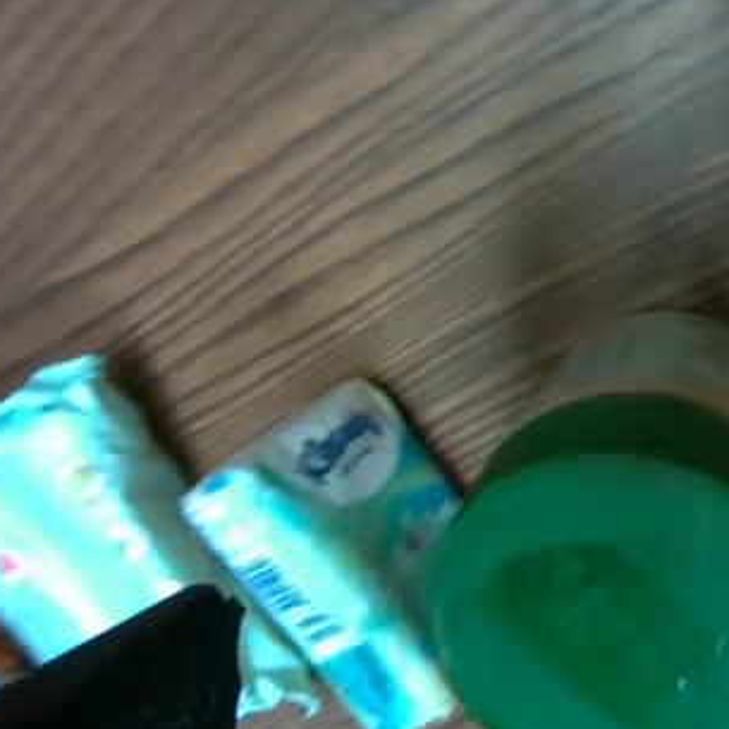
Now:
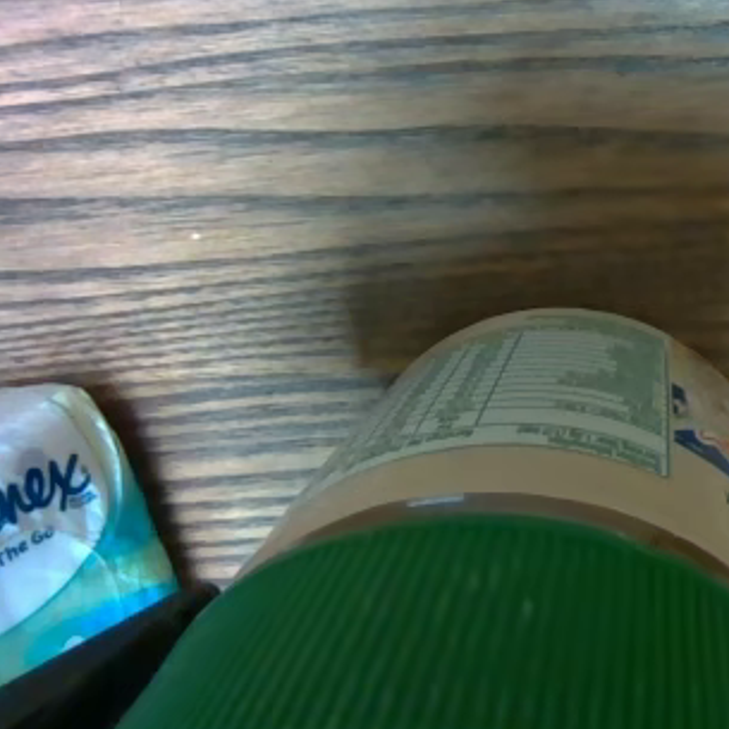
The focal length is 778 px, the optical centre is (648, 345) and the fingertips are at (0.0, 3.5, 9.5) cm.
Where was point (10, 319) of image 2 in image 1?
[311, 359]
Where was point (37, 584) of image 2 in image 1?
[375, 474]
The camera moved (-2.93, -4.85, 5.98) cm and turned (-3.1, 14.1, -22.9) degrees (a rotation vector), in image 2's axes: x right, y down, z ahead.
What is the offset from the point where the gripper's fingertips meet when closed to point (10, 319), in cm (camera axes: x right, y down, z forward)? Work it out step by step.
In image 1: (311, 359)
Lens distortion: small
Without the rotation = (311, 359) rotated by (3.1, -14.1, 22.9) degrees = (88, 121)
Disparity in y = 121 − 319 = -198 px
Pixels from centre = 121 − 345 = -224 px
Depth = (focal length × move down − pixels from centre × move ahead) / disparity = (778 × (-4.85) − (-224) × 5.98) / (-198) = (-3773.3 − (-1339.52)) / (-198) = -2433.78 / (-198) = 12.3 cm
Right of the camera = (x − centre x) × depth / focal length = (10 − 648) × 12.3 / 778 = -10.1 cm
Down from the camera = (y − centre y) × depth / focal length = (319 − 345) × 12.3 / 778 = -0.4 cm
Offset = (right, down, depth) − fingertips = (-10.1, -0.4, 12.3) − (0.0, 3.5, 9.5) = (-10.1, -3.9, 2.8) cm
Between the fingers? no
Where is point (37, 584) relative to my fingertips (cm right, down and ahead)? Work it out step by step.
In image 1: (375, 474)
Lens distortion: small
Without the rotation = (375, 474) rotated by (3.1, -14.1, 22.9) degrees = (115, 274)
Disparity in y = 274 − 584 = -310 px
Pixels from centre = 274 − 345 = -71 px
Depth = (focal length × move down − pixels from centre × move ahead) / disparity = (778 × (-4.85) − (-71) × 5.98) / (-310) = (-3773.3 − (-424.58)) / (-310) = -3348.72 / (-310) = 10.8 cm
Right of the camera = (x − centre x) × depth / focal length = (37 − 648) × 10.8 / 778 = -8.5 cm
Down from the camera = (y − centre y) × depth / focal length = (584 − 345) × 10.8 / 778 = 3.3 cm
Offset = (right, down, depth) − fingertips = (-8.5, 3.3, 10.8) − (0.0, 3.5, 9.5) = (-8.5, -0.2, 1.3) cm
Between the fingers? no
